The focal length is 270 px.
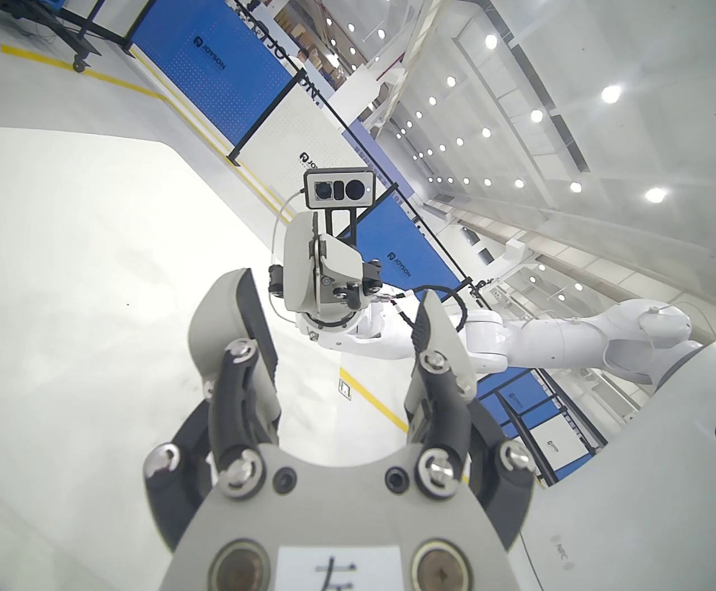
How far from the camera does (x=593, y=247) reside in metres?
5.459

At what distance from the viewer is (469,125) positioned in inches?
243.31

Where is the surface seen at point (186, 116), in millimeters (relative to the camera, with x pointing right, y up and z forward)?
(-1659, 1841, 2623)

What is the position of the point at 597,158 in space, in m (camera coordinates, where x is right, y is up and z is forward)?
(4.617, 2.567, 4.612)

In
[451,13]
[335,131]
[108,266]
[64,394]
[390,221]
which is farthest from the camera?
[451,13]

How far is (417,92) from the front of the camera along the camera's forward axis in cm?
640.2

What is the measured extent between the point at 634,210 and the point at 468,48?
444.3 cm

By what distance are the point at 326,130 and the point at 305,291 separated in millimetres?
3122

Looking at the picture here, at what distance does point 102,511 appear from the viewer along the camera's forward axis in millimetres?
169

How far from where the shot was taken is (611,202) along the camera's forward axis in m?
4.856

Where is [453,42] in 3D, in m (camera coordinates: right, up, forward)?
(2.133, 5.150, 5.081)

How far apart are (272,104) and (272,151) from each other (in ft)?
1.427

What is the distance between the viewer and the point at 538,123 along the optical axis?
496.7 centimetres

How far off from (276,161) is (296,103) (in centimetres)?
59.2

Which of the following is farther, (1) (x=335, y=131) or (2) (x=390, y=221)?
(2) (x=390, y=221)

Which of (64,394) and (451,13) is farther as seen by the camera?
(451,13)

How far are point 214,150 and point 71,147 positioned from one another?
9.472ft

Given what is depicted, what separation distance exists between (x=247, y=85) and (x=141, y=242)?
10.094 feet

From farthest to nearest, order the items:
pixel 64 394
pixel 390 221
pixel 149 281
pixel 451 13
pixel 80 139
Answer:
1. pixel 451 13
2. pixel 390 221
3. pixel 80 139
4. pixel 149 281
5. pixel 64 394

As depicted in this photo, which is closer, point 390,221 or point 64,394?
point 64,394

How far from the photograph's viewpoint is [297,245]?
0.520 ft

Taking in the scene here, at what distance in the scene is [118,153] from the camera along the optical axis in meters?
0.409

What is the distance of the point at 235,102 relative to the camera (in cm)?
262.8
